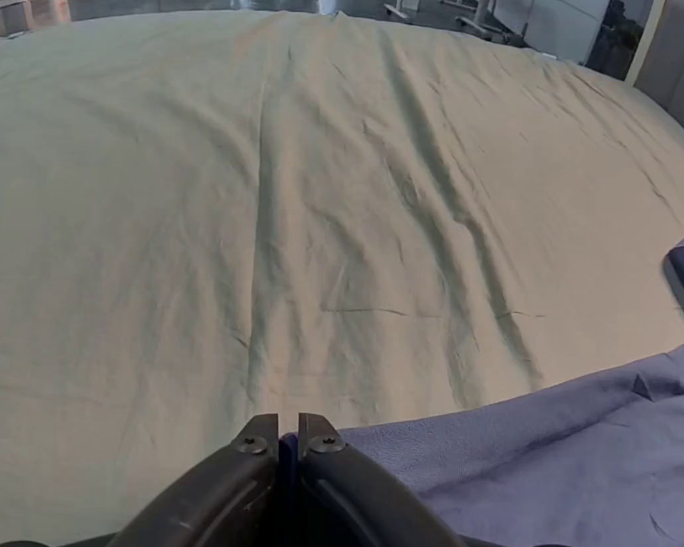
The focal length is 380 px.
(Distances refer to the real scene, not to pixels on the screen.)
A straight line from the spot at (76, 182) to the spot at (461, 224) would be 12.7 inches long.
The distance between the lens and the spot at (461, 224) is 11.6 inches.
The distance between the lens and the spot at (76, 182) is 10.3 inches.
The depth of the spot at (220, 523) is 2.4 inches.
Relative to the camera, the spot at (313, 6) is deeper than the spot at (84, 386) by 96.9 inches.
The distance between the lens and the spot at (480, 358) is 8.7 inches.
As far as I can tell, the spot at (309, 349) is 8.2 inches from the camera.
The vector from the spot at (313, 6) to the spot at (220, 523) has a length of 134.5 inches.
